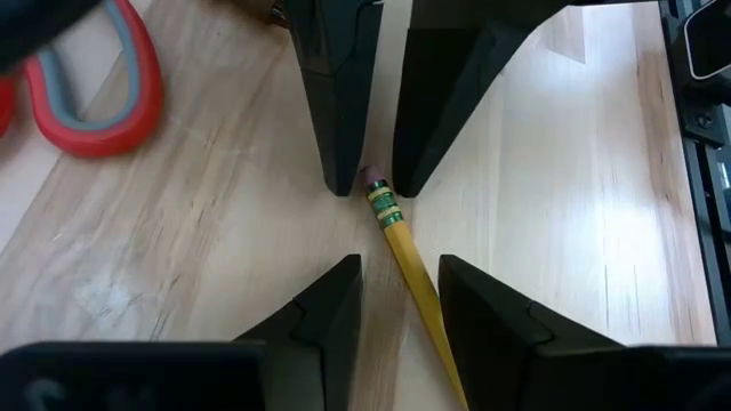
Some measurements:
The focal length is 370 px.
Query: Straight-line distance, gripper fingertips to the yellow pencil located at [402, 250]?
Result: 0.8 cm.
